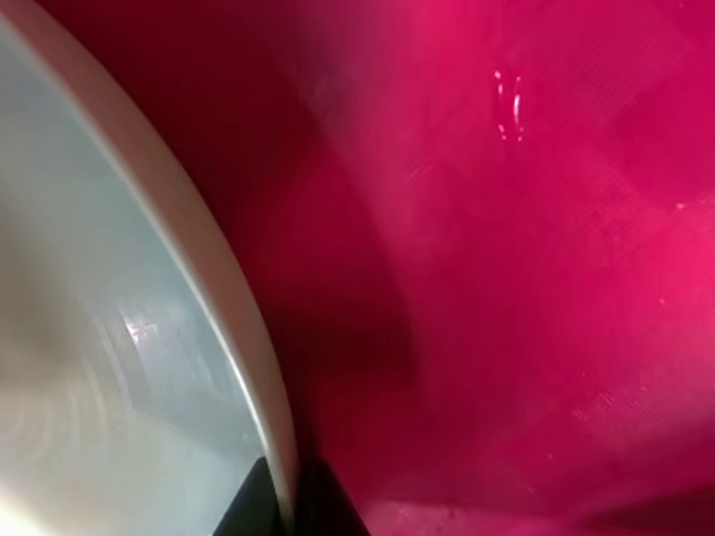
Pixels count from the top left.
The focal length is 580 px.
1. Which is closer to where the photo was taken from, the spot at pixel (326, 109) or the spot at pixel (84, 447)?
spot at pixel (326, 109)
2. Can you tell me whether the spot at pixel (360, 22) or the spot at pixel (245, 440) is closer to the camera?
spot at pixel (360, 22)
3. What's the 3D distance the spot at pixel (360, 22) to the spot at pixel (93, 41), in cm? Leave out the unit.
4.1
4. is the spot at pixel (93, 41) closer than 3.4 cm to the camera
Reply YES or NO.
NO
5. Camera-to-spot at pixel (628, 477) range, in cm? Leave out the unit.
8.3
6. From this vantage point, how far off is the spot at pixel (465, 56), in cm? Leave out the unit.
6.7
